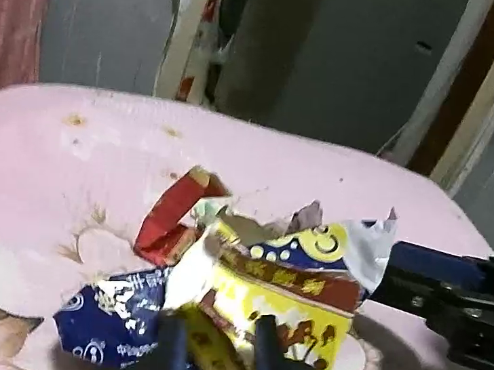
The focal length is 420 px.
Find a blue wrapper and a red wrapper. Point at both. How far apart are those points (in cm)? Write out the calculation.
Blue wrapper: at (103, 316), depth ≈ 12.3 cm
Red wrapper: at (172, 219), depth ≈ 18.2 cm
Offset in the image plane ≈ 3.4 cm
Depth offset = 18.2 − 12.3 = 5.9 cm
Distance = √(offset in the image plane² + depth offset²) = √(3.4² + 5.9²) = 6.8 cm
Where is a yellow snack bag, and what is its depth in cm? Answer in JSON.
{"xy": [267, 301], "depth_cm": 13.6}
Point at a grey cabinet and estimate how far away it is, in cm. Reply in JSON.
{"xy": [340, 30], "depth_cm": 100.0}
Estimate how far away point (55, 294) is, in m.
0.150
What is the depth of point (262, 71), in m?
1.222
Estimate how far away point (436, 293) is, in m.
0.150
